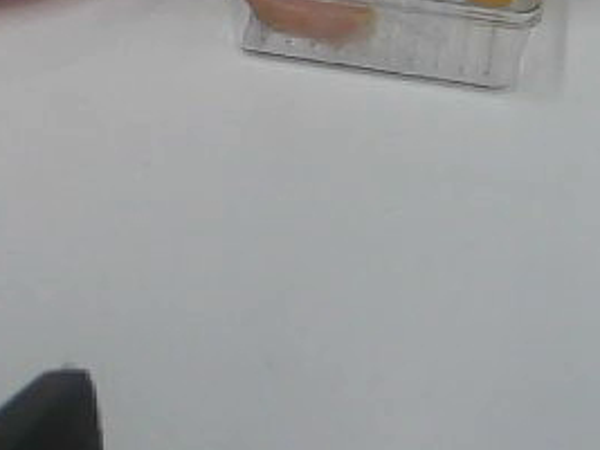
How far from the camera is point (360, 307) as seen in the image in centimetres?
40.5

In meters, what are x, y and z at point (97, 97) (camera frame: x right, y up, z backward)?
(-0.082, 0.052, -0.467)

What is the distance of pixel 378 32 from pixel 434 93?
36mm

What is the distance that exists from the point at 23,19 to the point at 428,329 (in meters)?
0.227

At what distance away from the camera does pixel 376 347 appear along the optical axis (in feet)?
1.297

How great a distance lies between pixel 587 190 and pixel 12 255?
21.8 centimetres

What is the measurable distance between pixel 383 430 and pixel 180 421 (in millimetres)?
67

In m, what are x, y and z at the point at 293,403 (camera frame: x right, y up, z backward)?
(-0.002, -0.060, -0.384)

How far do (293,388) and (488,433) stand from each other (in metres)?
0.067

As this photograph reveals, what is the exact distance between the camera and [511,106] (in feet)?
1.512

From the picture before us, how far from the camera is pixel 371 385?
0.387 meters

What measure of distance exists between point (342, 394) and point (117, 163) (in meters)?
0.133

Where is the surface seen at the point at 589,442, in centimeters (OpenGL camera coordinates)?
(9.6, -7.2, -37.3)

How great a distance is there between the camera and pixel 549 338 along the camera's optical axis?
0.396 m

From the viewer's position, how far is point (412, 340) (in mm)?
397

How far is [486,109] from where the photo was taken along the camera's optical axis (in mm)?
460

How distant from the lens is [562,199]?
0.432 metres

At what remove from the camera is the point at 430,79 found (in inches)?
18.45
